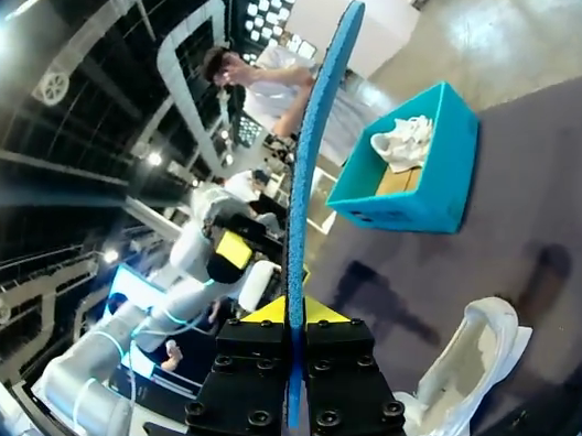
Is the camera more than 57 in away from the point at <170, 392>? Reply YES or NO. YES.
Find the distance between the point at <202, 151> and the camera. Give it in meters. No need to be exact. About 6.66 m.
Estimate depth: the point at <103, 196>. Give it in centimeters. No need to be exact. About 421 cm.
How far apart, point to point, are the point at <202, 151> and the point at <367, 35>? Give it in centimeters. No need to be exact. About 567 cm.
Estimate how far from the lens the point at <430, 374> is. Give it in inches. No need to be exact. About 7 in.
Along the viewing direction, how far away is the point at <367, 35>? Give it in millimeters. About 3760 mm.
